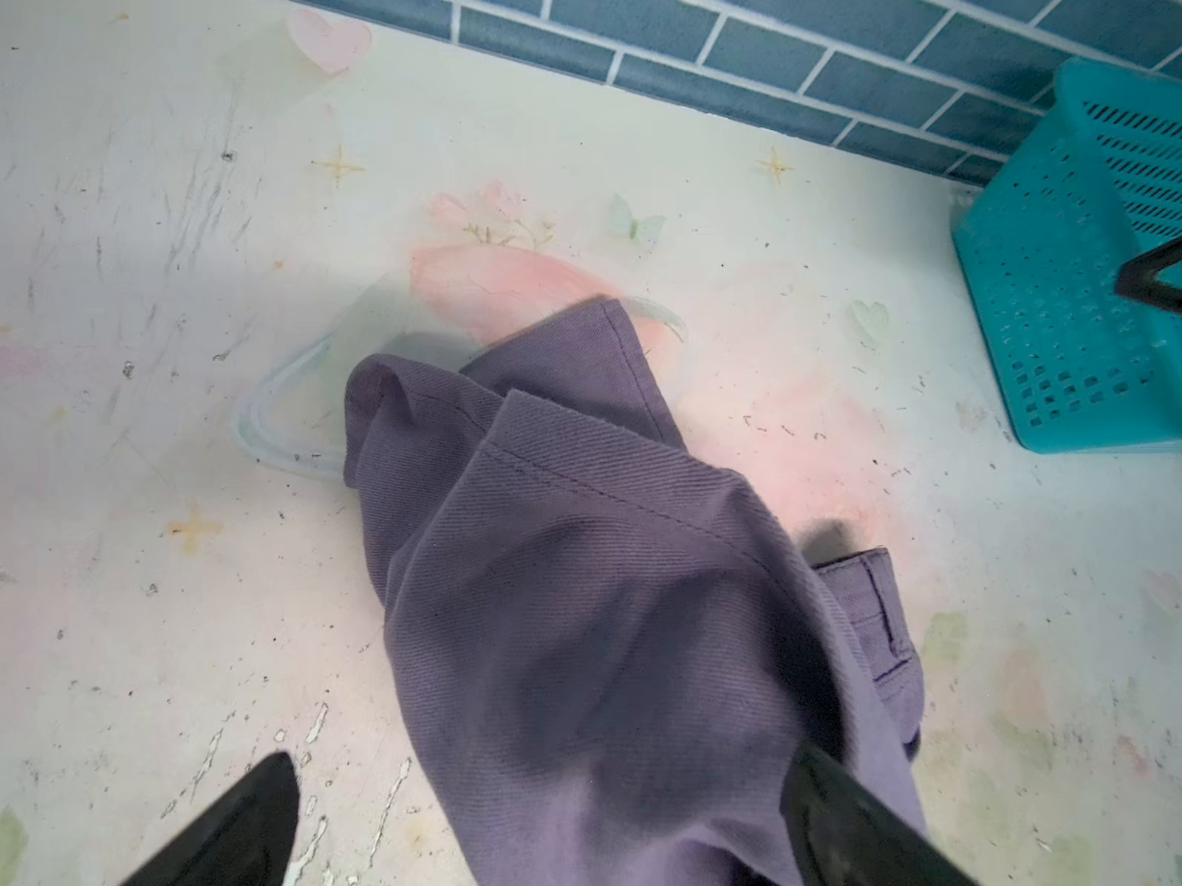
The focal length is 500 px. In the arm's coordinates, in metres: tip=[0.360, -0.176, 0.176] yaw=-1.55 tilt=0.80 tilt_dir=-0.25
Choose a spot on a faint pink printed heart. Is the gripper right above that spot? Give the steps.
Faint pink printed heart: pixel (332, 44)
Going straight down, the gripper lands at: (459, 667)
Offset right in the picture: about -0.097 m
Offset up in the picture: about 0.353 m
Picture right, in the arm's axes = (cos(yaw), sin(yaw)) = (cos(-1.55), sin(-1.55)) = (0.021, -1.000)
Picture up, in the arm's axes = (-sin(yaw), cos(yaw)) = (1.000, 0.021)
Move = offset right * picture right + offset up * picture up = -0.097 * (0.021, -1.000) + 0.353 * (1.000, 0.021) = (0.351, 0.104) m
Goal = tip + move = (0.360, -0.176) + (0.351, 0.104) = (0.711, -0.072) m
Distance to move = sqrt(0.351^2 + 0.104^2) = 0.366 m
Lined up (within 0.02 m)? 0.366 >= 0.02, so no
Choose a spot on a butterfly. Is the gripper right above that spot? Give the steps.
Butterfly: pixel (633, 229)
Going straight down, the gripper lands at: (459, 667)
Offset right in the picture: about 0.105 m
Offset up in the picture: about 0.260 m
Picture right, in the arm's axes = (cos(yaw), sin(yaw)) = (cos(-1.55), sin(-1.55)) = (0.021, -1.000)
Picture up, in the arm's axes = (-sin(yaw), cos(yaw)) = (1.000, 0.021)
Move = offset right * picture right + offset up * picture up = 0.105 * (0.021, -1.000) + 0.260 * (1.000, 0.021) = (0.262, -0.100) m
Goal = tip + move = (0.360, -0.176) + (0.262, -0.100) = (0.622, -0.276) m
Distance to move = sqrt(0.262^2 + (-0.100)^2) = 0.280 m
Lined up (within 0.02 m)? 0.280 >= 0.02, so no
